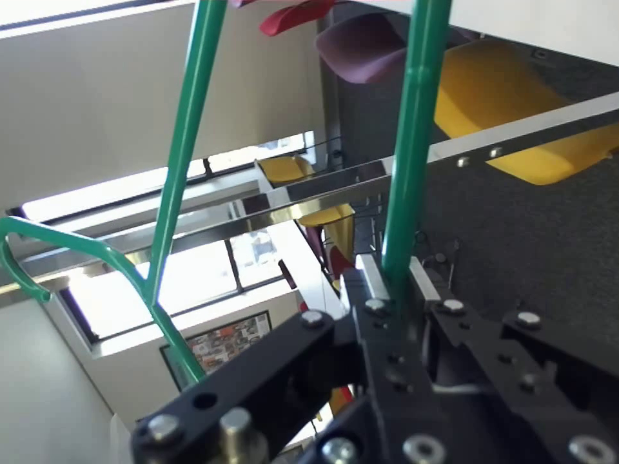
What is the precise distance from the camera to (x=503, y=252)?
2.192 metres

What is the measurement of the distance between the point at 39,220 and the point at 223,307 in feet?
6.434

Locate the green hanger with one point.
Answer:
(414, 129)

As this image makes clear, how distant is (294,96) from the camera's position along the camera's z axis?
3675 mm

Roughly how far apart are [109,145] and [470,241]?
104.92 inches

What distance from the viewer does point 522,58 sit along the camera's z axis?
101.1 cm

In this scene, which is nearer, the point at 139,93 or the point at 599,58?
the point at 599,58

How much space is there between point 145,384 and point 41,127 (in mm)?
2992

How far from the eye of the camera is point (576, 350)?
0.354 ft

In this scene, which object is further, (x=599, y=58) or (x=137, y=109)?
(x=137, y=109)

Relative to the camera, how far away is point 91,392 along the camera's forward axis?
431.1 cm

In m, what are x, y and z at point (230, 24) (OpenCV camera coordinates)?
(-0.581, -1.529, 3.233)

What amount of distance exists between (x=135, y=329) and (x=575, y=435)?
16.704ft

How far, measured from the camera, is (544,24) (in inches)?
26.12

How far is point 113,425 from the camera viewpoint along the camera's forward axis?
15.833 ft

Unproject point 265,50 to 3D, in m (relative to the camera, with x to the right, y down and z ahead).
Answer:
(-0.337, -1.406, 3.410)

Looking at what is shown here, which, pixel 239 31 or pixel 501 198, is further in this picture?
pixel 239 31

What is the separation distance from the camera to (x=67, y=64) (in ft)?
9.832
